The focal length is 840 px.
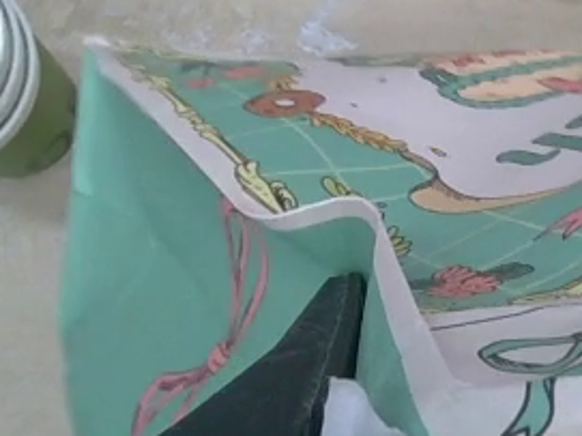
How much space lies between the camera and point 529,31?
45.4cm

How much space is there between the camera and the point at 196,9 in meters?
0.472

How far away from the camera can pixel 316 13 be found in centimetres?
46.6

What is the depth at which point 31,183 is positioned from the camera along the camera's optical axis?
18.52 inches

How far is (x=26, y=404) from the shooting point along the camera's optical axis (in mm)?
459

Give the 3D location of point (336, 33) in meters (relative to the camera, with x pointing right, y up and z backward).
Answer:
(0.026, 0.103, -0.464)

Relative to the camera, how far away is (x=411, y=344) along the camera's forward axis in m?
0.108

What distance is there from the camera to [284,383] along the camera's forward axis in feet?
0.320

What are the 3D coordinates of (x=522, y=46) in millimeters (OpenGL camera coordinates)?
(130, 97, -453)

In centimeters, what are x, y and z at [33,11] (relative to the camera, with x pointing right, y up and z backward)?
(-14.1, 11.5, -48.1)

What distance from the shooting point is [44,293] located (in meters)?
0.464

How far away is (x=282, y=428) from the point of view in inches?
3.31
